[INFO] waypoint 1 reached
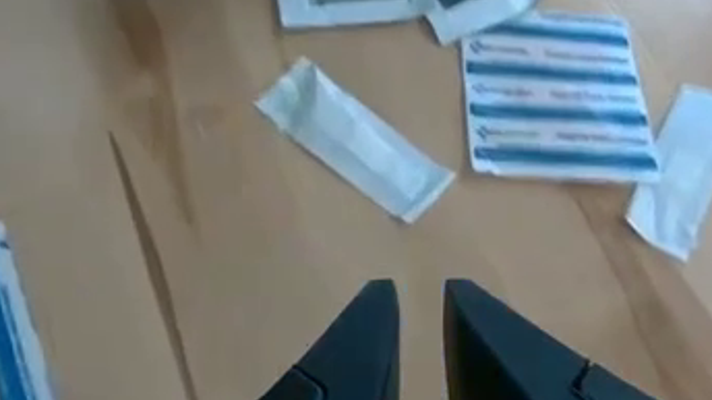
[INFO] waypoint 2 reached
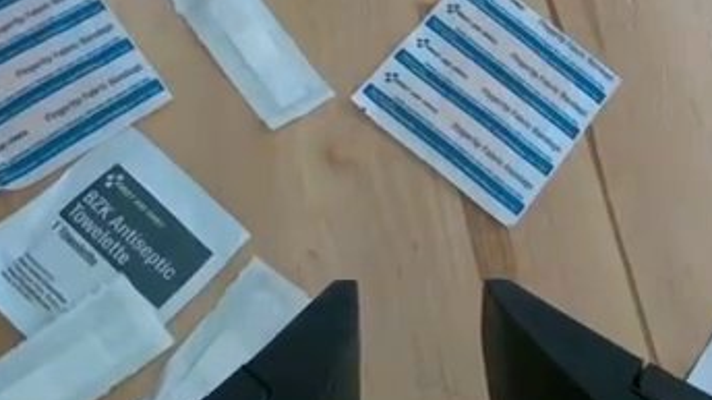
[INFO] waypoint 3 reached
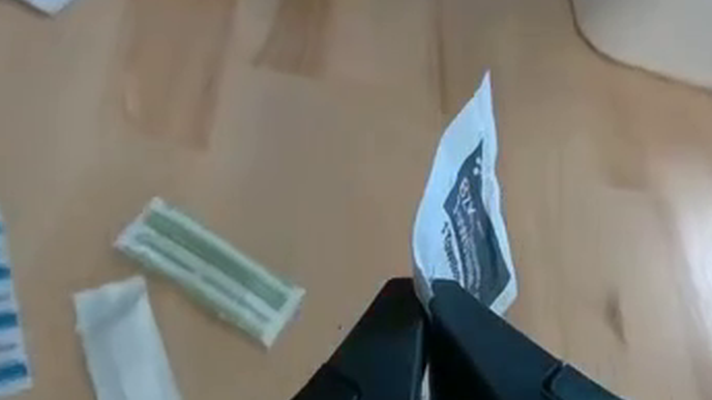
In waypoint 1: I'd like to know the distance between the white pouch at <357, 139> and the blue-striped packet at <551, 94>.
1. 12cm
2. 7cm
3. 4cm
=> 2
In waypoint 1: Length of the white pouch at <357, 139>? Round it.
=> 6cm
